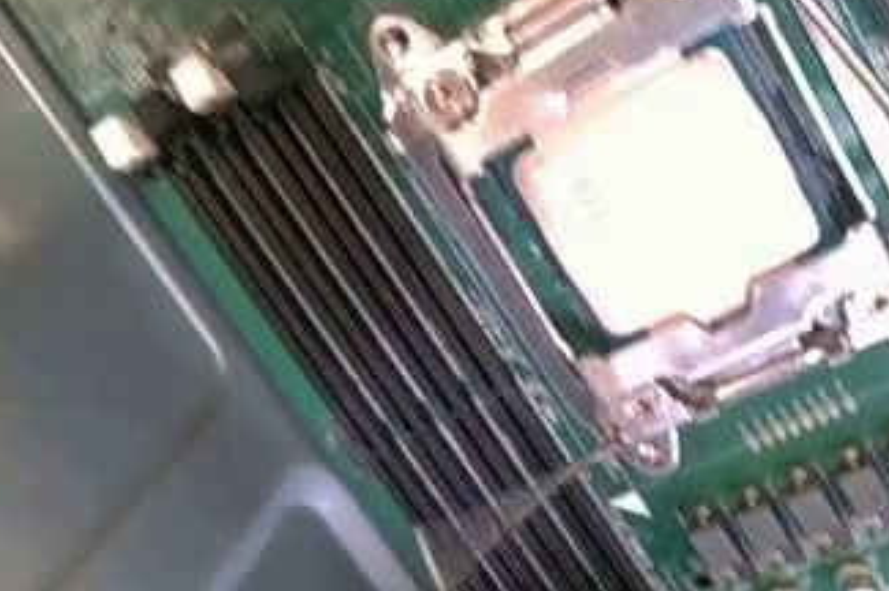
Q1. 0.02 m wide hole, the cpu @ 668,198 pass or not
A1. no

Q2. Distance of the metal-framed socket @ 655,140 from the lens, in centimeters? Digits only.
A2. 18.3

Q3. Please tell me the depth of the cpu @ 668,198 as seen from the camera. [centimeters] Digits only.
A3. 18.7

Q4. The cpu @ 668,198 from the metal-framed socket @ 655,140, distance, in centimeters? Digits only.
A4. 1.0

